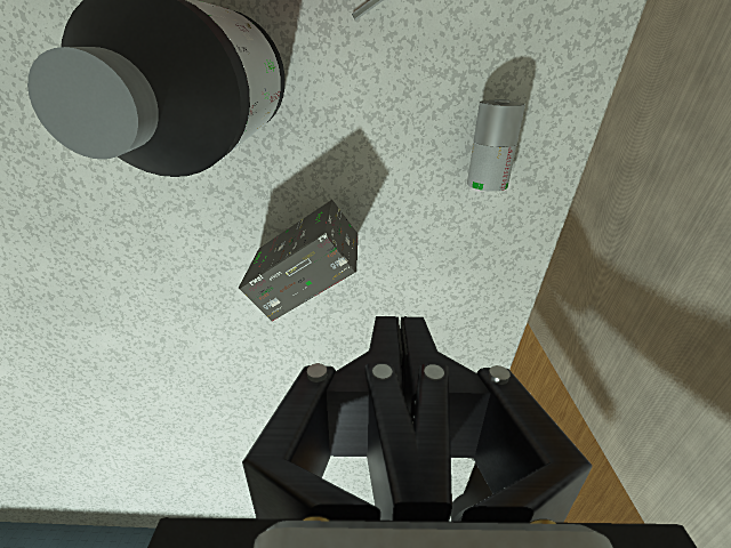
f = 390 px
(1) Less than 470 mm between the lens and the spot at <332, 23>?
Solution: yes
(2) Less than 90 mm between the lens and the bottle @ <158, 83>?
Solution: no
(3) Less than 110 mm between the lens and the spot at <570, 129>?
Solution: no
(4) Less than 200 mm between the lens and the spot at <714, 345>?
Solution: no
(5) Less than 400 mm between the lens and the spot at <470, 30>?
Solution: yes
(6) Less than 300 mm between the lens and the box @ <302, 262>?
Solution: yes
